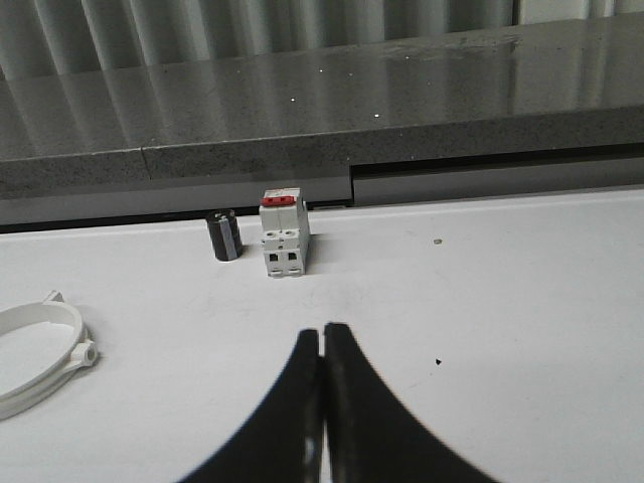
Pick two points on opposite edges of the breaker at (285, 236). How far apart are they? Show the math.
Physical size ≈ 8.4 cm
Edge pixels: (282, 188), (288, 274)
Size in the image = √((288 − 282)² + (274 − 188)²) = 86 px
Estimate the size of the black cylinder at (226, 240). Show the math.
Physical size ≈ 5.0 cm
Edge pixels: (219, 211), (231, 258)
Size in the image = √((231 − 219)² + (258 − 211)²) = 49 px
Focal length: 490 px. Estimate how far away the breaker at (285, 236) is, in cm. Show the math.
Distance = focal length × physical size ÷ size in the image = 490 × 8.4 ÷ 86 = 47.9 cm
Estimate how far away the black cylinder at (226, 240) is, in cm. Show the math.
Distance = focal length × physical size ÷ size in the image = 490 × 5.0 ÷ 49 = 50.0 cm
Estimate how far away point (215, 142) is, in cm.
54.5
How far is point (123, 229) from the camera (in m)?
0.596
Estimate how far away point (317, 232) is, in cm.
53.7
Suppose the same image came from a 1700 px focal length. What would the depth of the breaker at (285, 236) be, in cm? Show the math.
Distance = focal length × physical size ÷ size in the image = 1700 × 8.4 ÷ 86 = 166.0 cm
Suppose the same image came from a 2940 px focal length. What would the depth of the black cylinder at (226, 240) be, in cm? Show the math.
Distance = focal length × physical size ÷ size in the image = 2940 × 5.0 ÷ 49 = 300.0 cm
